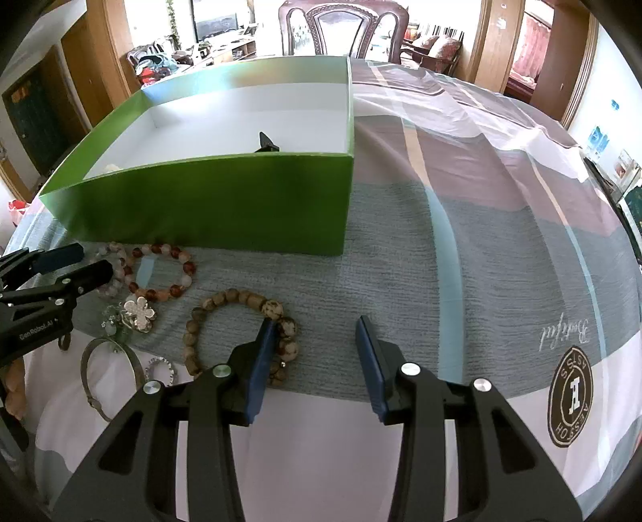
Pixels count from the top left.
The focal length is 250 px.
What depth would a depth sensor at the camera report for the spot at pixel x=161, y=109? Approx. 23.8cm.
Give me the range from the camera to the spot at pixel x=325, y=277. Approx. 14.4cm.
is the spot at pixel x=240, y=203 closer than 20cm to the camera
True or false? True.
Please compare the spot at pixel x=161, y=350 and the spot at pixel x=397, y=209 and say which is nearer to the camera. The spot at pixel x=161, y=350.
Let me know the depth of the spot at pixel x=220, y=301. Approx. 13.4cm.
How far into the scene is the spot at pixel x=410, y=296, counting from the camera? Approx. 13.6cm.
